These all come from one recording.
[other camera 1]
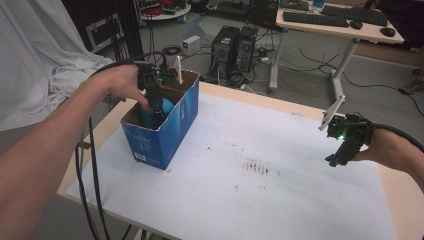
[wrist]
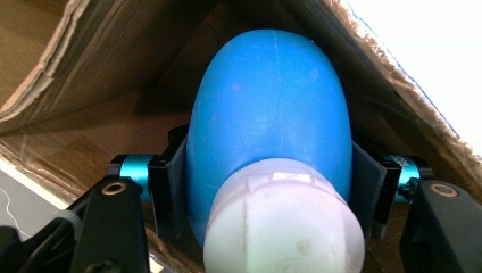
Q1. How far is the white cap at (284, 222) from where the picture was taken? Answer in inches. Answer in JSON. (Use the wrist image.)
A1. {"estimate_in": 2.1}

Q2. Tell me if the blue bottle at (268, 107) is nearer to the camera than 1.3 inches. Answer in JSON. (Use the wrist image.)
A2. {"estimate": false}

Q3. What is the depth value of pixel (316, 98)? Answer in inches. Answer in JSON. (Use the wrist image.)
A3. {"estimate_in": 3.2}

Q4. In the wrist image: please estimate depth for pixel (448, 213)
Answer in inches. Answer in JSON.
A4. {"estimate_in": 2.4}

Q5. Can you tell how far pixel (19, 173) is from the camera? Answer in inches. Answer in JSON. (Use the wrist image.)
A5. {"estimate_in": 3.2}

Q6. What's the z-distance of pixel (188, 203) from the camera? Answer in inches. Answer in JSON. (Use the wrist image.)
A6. {"estimate_in": 3.6}

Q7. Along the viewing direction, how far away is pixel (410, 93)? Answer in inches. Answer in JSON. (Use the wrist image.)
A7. {"estimate_in": 2.9}

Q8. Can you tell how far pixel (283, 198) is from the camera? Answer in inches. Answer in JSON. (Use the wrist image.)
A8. {"estimate_in": 2.2}

